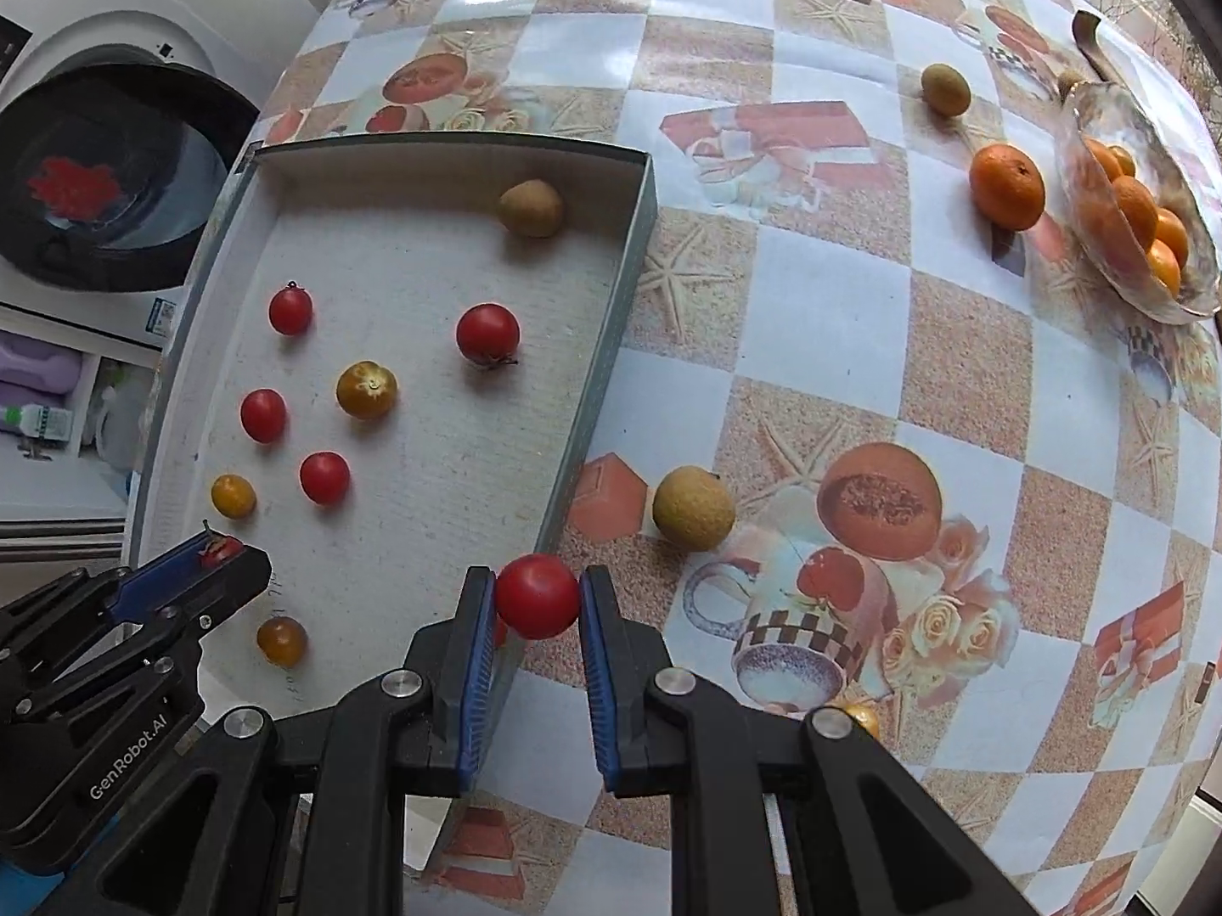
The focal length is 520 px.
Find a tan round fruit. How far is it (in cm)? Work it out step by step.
Position in the image: (690, 510)
Edges: (659, 485), (728, 532)
Apparent span = sqrt((728 - 659)^2 + (532 - 485)^2) = 83 px
True span: about 2.6 cm
Depth = focal length * true span / apparent span = 520 * 2.6 / 83 = 16.3 cm
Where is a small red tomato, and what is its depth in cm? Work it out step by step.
Position in the image: (535, 591)
Edges: (536, 553), (536, 639)
Apparent span = 639 - 553 = 86 px
True span: about 1.9 cm
Depth = focal length * true span / apparent span = 520 * 1.9 / 86 = 11.5 cm
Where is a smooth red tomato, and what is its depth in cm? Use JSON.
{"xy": [261, 411], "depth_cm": 20.7}
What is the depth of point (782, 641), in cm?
16.2
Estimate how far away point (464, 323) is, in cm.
18.2
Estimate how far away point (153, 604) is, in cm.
15.2
